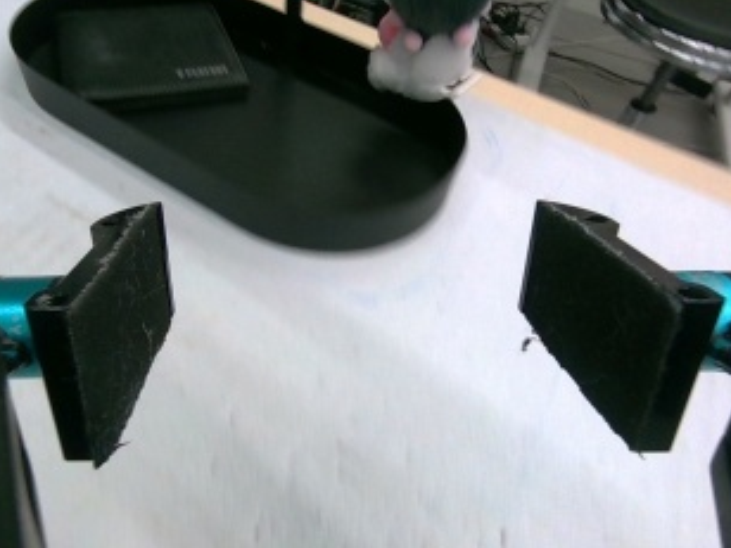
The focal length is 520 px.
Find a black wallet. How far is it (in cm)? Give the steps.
Location: (148, 55)
Edges: (61, 64), (233, 50)
Size in the image = sqrt((233 - 61)^2 + (64 - 50)^2) = 173 px
True size: about 10.8 cm
Distance from the camera = focal length * true size / size in the image = 520 * 10.8 / 173 = 32.5 cm
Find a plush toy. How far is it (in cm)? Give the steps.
Location: (423, 55)
Edges: (378, 29), (472, 42)
Size in the image = sqrt((472 - 378)^2 + (42 - 29)^2) = 95 px
True size: about 5.1 cm
Distance from the camera = focal length * true size / size in the image = 520 * 5.1 / 95 = 27.9 cm
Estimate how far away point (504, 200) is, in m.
0.296
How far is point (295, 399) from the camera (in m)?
0.208
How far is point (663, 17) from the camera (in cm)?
79.5
